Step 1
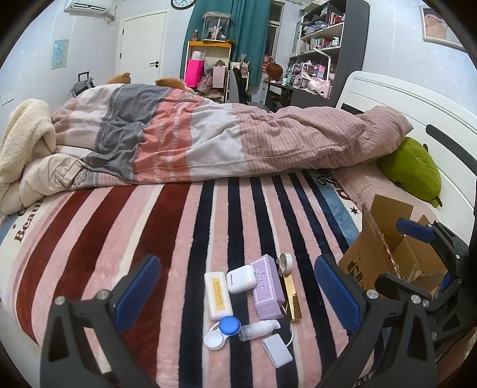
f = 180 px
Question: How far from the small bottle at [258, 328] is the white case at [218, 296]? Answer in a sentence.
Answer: Measured point to point, the white case at [218, 296] and the small bottle at [258, 328] are 8.0 centimeters apart.

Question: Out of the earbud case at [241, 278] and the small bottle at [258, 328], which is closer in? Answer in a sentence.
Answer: In this photo, of the earbud case at [241, 278] and the small bottle at [258, 328], the one closer to the camera is the small bottle.

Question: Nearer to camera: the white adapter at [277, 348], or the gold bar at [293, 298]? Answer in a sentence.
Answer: Comparing the white adapter at [277, 348] with the gold bar at [293, 298], the nearer to the camera is the white adapter.

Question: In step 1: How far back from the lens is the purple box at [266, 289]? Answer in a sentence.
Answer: Along the camera's viewing axis, the purple box at [266, 289] is 25.6 centimeters out.

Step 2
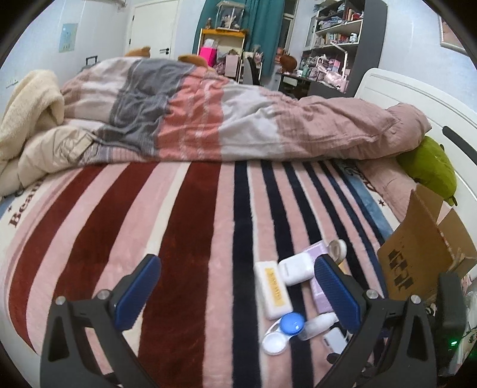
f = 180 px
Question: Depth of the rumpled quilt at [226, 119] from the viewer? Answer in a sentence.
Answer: The scene depth at the rumpled quilt at [226, 119] is 42.5 centimeters.

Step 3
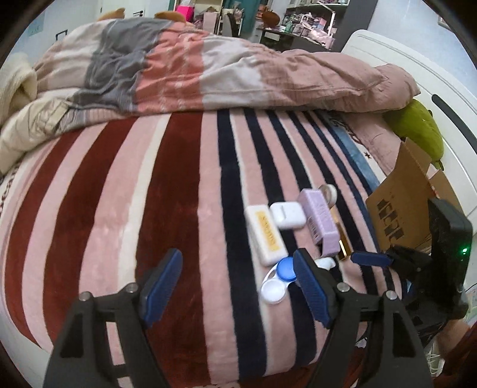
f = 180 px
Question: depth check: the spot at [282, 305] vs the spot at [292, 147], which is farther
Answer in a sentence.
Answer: Between the spot at [282, 305] and the spot at [292, 147], the more distant from the lens is the spot at [292, 147].

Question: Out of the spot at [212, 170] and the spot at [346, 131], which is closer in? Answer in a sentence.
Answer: Out of the spot at [212, 170] and the spot at [346, 131], closest to the camera is the spot at [212, 170].

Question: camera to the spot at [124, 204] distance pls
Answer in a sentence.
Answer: Measured from the camera, the spot at [124, 204] is 21.3 centimeters away.

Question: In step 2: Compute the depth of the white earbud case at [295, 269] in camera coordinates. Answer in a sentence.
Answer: Relative to the camera, the white earbud case at [295, 269] sits at a depth of 23.5 centimeters.

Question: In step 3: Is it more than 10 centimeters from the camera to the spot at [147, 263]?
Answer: yes

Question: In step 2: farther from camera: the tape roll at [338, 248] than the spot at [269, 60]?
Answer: no

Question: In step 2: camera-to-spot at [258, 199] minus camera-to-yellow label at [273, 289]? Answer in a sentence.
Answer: Relative to the yellow label at [273, 289], the spot at [258, 199] is further back by 15.0 centimeters.

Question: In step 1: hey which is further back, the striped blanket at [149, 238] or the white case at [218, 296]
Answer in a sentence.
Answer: As for the striped blanket at [149, 238] and the white case at [218, 296], the farther away is the striped blanket.

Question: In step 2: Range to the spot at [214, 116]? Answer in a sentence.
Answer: The camera is separated from the spot at [214, 116] by 41.8 centimeters.

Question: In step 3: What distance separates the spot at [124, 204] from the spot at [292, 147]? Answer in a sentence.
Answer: Going straight from the spot at [124, 204] to the spot at [292, 147] covers 34.1 centimeters.

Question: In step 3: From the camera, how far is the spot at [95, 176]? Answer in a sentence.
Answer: Seen from the camera, the spot at [95, 176] lies at a depth of 22.5 centimeters.

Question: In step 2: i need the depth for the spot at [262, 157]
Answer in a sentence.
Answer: Along the camera's viewing axis, the spot at [262, 157] is 45.5 centimeters out.

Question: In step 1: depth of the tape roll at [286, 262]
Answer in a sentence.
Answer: The tape roll at [286, 262] appears at a camera distance of 29.4 centimeters.

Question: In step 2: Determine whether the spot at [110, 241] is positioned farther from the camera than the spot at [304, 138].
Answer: no

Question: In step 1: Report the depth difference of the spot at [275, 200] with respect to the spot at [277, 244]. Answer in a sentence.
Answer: The spot at [275, 200] is farther from the camera than the spot at [277, 244] by 12.0 centimeters.

